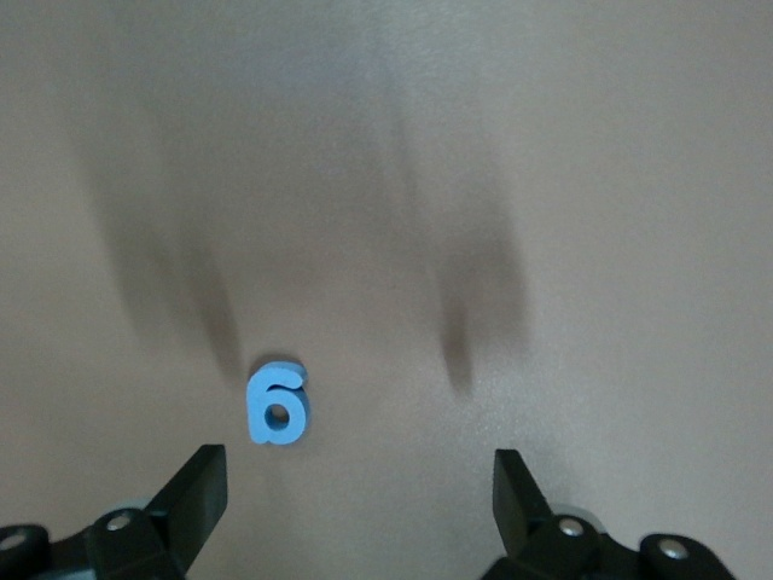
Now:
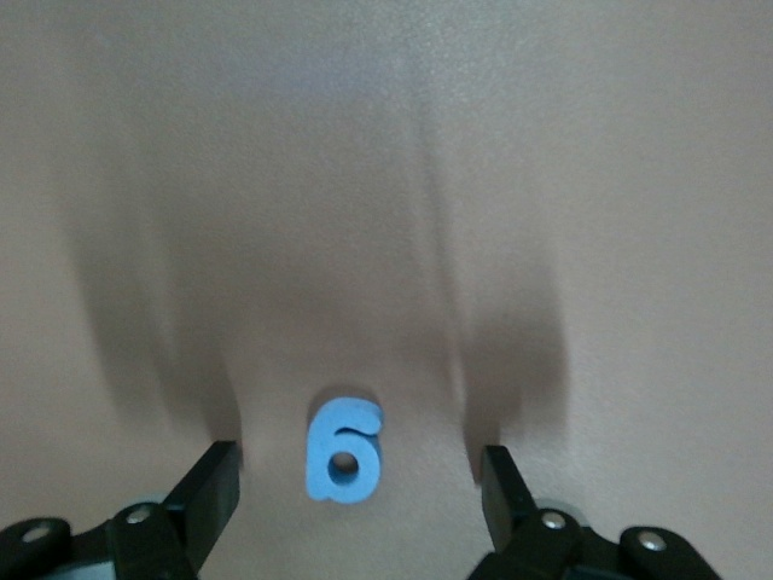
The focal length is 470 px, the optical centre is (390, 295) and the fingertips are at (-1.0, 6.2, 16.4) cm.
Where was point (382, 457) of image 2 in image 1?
[308, 404]
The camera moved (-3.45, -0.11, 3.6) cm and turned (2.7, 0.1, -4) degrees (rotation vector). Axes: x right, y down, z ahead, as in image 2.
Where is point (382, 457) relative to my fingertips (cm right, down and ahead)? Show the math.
Match in image 1: (308, 404)
Lens distortion: small
Without the rotation = (308, 404) rotated by (-2.7, -0.1, 4) degrees = (298, 422)
Parallax in x = 298 − 382 = -84 px
Pixels from centre = 298 − 390 = -92 px
Depth = (focal length × move right − pixels from centre × move ahead) ÷ parallax = (470 × (-3.45) − (-92) × 3.6) ÷ (-84) = (-1621.5 − (-331.2)) ÷ (-84) = -1290.3 ÷ (-84) = 15.4 cm
Right of the camera = (x − centre x) × depth ÷ focal length = (382 − 390) × 15.4 ÷ 470 = -0.3 cm
Down from the camera = (y − centre y) × depth ÷ focal length = (457 − 295) × 15.4 ÷ 470 = 5.3 cm
From the fingertips = (right, down, depth) − fingertips = (-0.3, 5.3, 15.4) − (-1.0, 6.2, 16.4) = (0.7, -0.9, -1.0) cm
Between the fingers? yes
